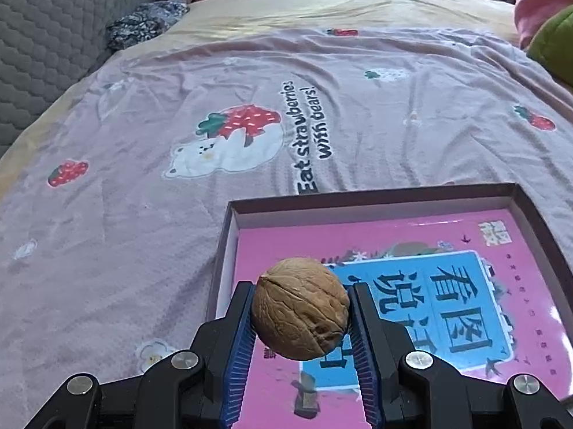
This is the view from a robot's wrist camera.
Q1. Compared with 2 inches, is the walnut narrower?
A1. Yes

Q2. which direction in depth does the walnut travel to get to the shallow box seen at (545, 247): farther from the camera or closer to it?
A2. Farther

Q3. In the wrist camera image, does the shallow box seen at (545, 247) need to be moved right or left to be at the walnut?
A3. Left

